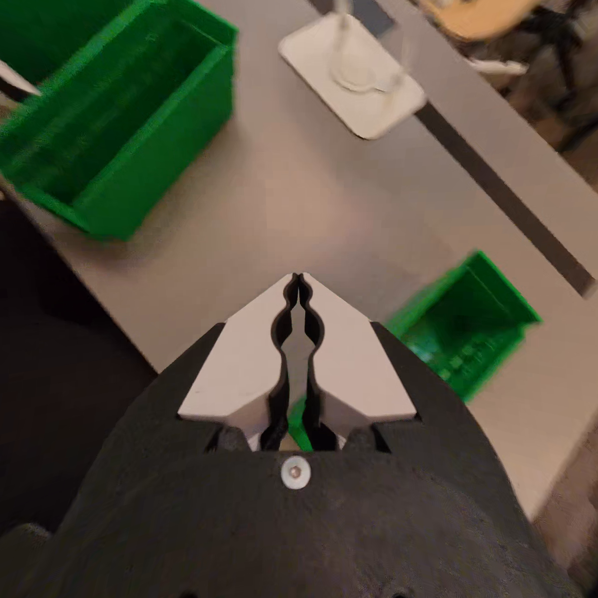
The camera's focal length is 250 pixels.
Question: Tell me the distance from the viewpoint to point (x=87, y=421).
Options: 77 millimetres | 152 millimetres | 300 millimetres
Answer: 300 millimetres

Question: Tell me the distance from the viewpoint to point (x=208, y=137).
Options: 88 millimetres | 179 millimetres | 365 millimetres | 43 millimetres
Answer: 365 millimetres

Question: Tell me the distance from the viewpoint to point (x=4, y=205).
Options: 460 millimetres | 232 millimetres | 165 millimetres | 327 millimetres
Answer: 327 millimetres

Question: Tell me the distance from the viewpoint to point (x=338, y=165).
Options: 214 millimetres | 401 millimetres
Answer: 401 millimetres

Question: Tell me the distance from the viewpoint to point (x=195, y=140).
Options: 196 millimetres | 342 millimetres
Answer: 342 millimetres

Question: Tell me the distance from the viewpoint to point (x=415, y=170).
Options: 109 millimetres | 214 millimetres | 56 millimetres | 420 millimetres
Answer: 420 millimetres

